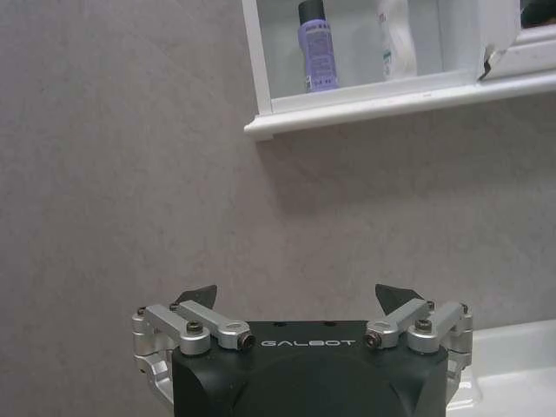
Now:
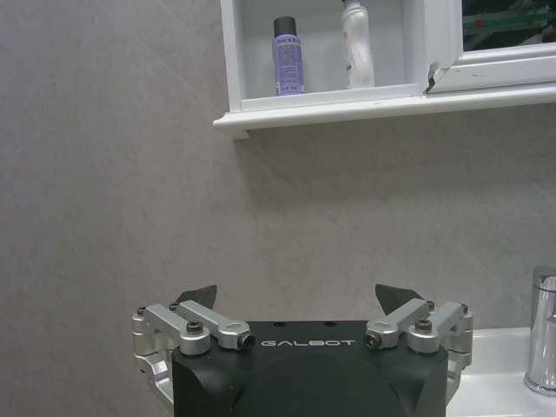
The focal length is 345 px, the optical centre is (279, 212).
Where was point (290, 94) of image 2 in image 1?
[325, 89]
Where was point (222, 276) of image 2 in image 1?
[252, 290]
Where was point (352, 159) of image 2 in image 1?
[387, 155]
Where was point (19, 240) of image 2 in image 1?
[20, 268]
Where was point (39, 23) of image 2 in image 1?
[17, 19]
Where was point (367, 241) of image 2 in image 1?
[407, 241]
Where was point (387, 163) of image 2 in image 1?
[425, 157]
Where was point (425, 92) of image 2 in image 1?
[479, 79]
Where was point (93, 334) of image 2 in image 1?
[114, 363]
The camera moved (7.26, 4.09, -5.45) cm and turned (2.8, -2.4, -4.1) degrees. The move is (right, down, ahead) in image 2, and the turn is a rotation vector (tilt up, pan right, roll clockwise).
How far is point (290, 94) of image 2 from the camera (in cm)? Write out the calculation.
Same point in image 1: (325, 89)
Lens distortion: small
Corrected for the turn = (325, 89) rotated by (-2.8, 2.4, 4.1) degrees = (347, 111)
Shift in x = 347 − 290 = 57 px
Pixels from centre = 347 − 279 = 68 px
Depth = (focal length × move right − pixels from centre × move ahead) ÷ shift = (345 × 7.26 − 68 × (-5.45)) ÷ 57 = (2504.7 − (-370.6)) ÷ 57 = 2875.3 ÷ 57 = 50.4 cm
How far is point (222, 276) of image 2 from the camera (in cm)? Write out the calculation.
Same point in image 1: (252, 290)
Lens distortion: small
Corrected for the turn = (252, 290) rotated by (-2.8, 2.4, 4.1) degrees = (260, 306)
Shift in x = 260 − 222 = 38 px
Pixels from centre = 260 − 279 = -19 px
Depth = (focal length × move right − pixels from centre × move ahead) ÷ shift = (345 × 7.26 − (-19) × (-5.45)) ÷ 38 = (2504.7 − 103.55) ÷ 38 = 2401.15 ÷ 38 = 63.2 cm
